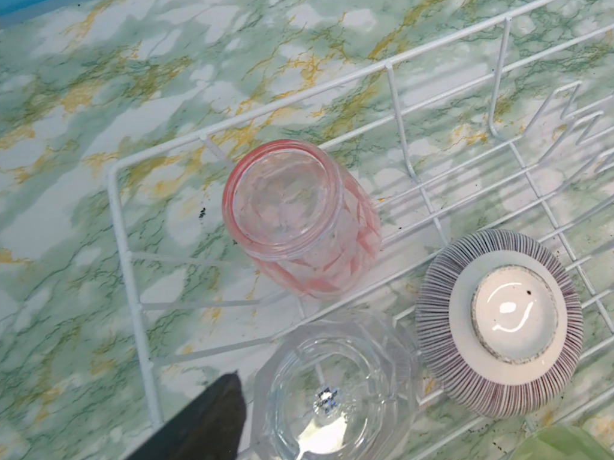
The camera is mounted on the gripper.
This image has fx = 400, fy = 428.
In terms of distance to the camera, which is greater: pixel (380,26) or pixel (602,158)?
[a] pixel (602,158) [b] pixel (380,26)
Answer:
b
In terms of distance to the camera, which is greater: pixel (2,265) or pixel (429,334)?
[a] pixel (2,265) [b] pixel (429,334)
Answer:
a
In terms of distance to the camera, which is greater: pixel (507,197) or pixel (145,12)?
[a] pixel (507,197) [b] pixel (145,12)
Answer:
b
